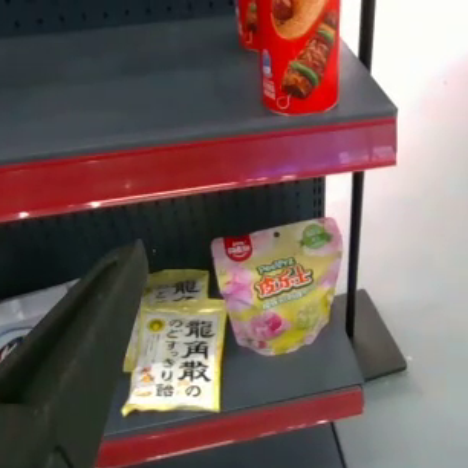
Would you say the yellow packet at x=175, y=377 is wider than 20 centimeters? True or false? false
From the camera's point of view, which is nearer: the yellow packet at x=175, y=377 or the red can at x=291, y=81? The nearer one is the red can.
